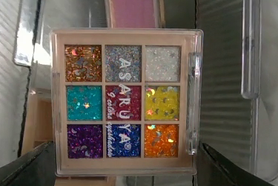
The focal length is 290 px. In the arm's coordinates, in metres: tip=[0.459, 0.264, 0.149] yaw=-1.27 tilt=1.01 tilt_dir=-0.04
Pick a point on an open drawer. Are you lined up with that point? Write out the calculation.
Open drawer: at (219, 24)
Where the gripper would land if lowered straight down: (126, 150)
Offset right in the picture ≈ 0.056 m
Offset up in the picture ≈ 0.074 m
Picture right, in the arm's axes = (cos(yaw), sin(yaw)) = (cos(-1.27), sin(-1.27)) = (0.296, -0.955)
Picture up, in the arm's axes = (-sin(yaw), cos(yaw)) = (0.955, 0.296)
Move = offset right · picture right + offset up · picture up = 0.056 · (0.296, -0.955) + 0.074 · (0.955, 0.296) = (0.087, -0.032) m
New position = tip + move = (0.459, 0.264) + (0.087, -0.032) = (0.546, 0.232) m
Distance to move = √(0.087² + (-0.032)²) = 0.093 m
Lined up (within 0.02 m)? 0.093 ≥ 0.02, so no
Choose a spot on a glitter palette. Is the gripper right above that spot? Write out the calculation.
Glitter palette: at (124, 102)
Where the gripper would land if lowered straight down: (126, 150)
Offset right in the picture ≈ -0.003 m
Offset up in the picture ≈ 0.023 m
Picture right, in the arm's axes = (cos(yaw), sin(yaw)) = (cos(-1.27), sin(-1.27)) = (0.296, -0.955)
Picture up, in the arm's axes = (-sin(yaw), cos(yaw)) = (0.955, 0.296)
Move = offset right · picture right + offset up · picture up = -0.003 · (0.296, -0.955) + 0.023 · (0.955, 0.296) = (0.021, 0.010) m
New position = tip + move = (0.459, 0.264) + (0.021, 0.010) = (0.480, 0.274) m
Distance to move = √(0.021² + 0.010²) = 0.023 m
Lined up (within 0.02 m)? 0.023 ≥ 0.02, so no
